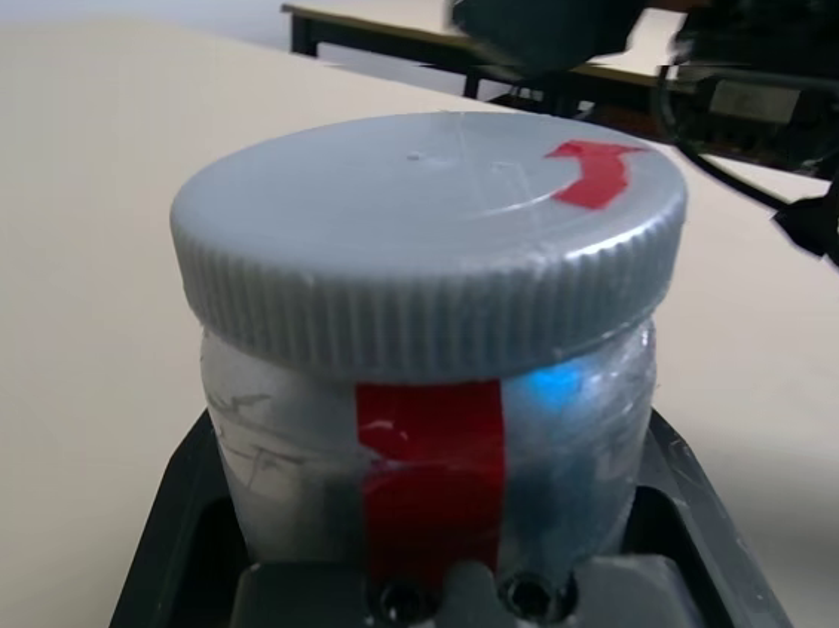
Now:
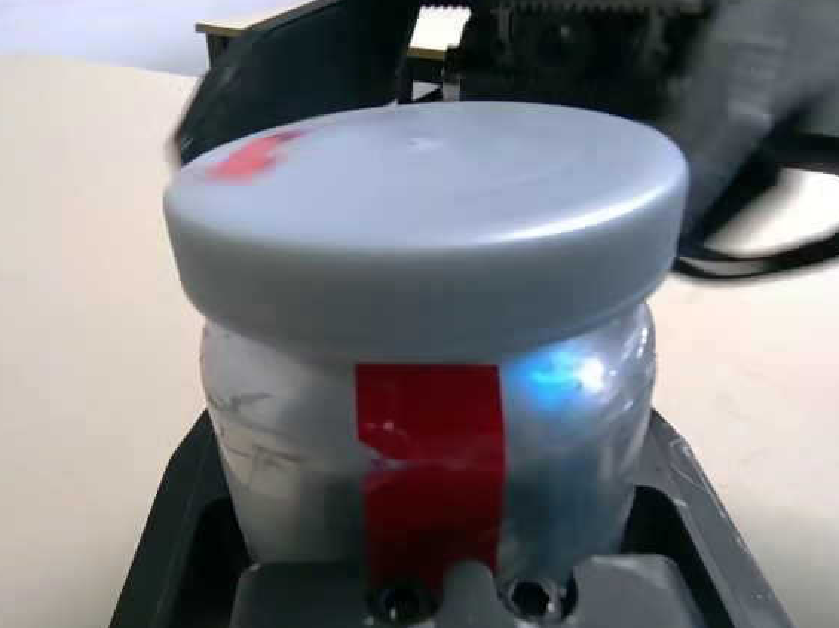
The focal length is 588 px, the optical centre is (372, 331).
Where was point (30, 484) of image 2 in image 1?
[121, 402]
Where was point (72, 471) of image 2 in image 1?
[159, 395]
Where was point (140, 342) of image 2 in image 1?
hidden
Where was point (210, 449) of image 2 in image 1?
on the gripper
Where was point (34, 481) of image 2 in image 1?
[125, 400]
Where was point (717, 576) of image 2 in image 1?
on the gripper
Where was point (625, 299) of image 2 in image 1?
on the gripper
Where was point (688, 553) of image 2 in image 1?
on the gripper
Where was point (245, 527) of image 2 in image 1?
on the gripper
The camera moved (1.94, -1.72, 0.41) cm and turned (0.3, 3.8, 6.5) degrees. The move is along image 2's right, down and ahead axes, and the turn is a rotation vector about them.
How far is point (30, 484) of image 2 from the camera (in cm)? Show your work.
In image 1: (121, 402)
Lens distortion: small
With the camera's turn undone = (121, 402) rotated by (-0.3, -3.8, -6.5) degrees = (84, 438)
Disparity in x = 84 - 30 = 54 px
Pixels from centre = 84 - 372 = -288 px
Depth = (focal length * move right - pixels from centre * move ahead) / disparity = (588 * 1.94 - (-288) * 0.41) / 54 = (1140.72 - (-118.08)) / 54 = 1258.8 / 54 = 23.3 cm
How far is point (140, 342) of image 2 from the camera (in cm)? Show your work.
In image 1: hidden, so can't triangulate
Estimated depth: about 30.0 cm
